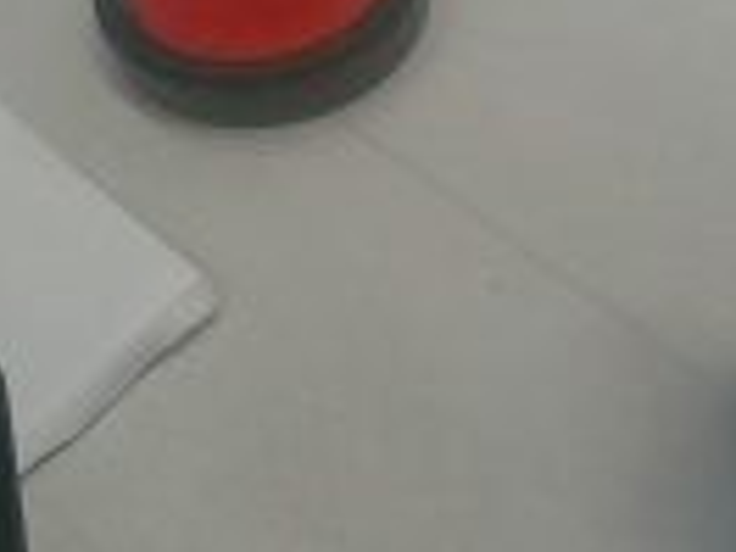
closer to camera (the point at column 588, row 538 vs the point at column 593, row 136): The point at column 588, row 538
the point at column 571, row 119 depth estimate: 24.0 cm
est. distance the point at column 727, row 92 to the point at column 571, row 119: 3.2 cm
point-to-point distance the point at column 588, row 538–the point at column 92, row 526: 8.3 cm
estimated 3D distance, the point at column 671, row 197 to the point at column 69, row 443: 11.8 cm
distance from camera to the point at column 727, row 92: 23.8 cm
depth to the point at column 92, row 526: 20.7 cm
